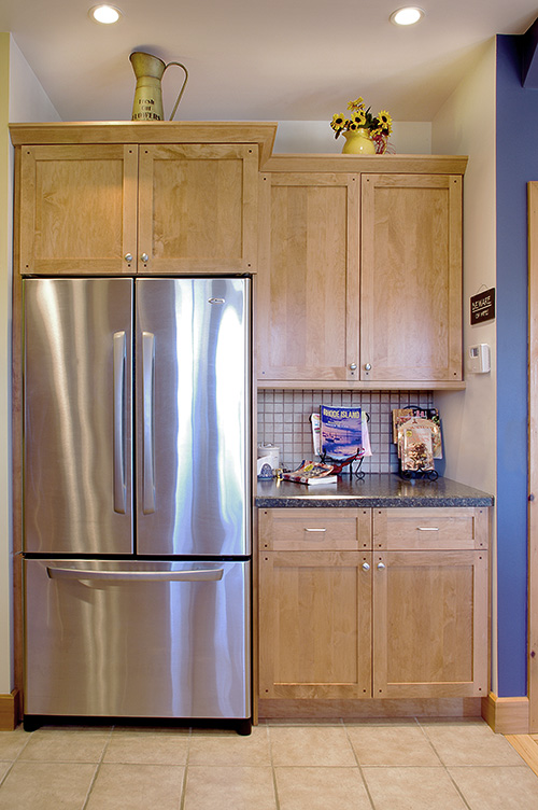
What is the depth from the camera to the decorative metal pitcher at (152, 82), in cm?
237.3
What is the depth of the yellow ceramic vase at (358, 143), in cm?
258.8
